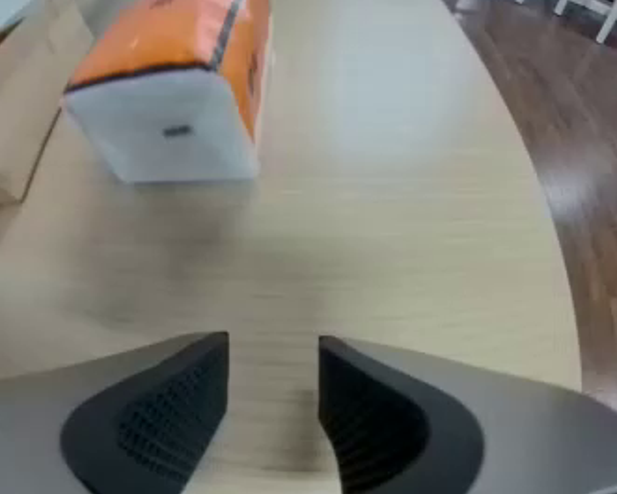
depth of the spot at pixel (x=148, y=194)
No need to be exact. 15cm
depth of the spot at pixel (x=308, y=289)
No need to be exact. 13cm
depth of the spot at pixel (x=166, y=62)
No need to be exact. 9cm
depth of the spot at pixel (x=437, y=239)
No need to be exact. 14cm
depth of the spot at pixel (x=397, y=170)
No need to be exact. 16cm
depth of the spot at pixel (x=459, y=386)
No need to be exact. 8cm
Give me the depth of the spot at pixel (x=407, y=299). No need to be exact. 13cm
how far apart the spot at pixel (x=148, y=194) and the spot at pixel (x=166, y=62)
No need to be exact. 9cm
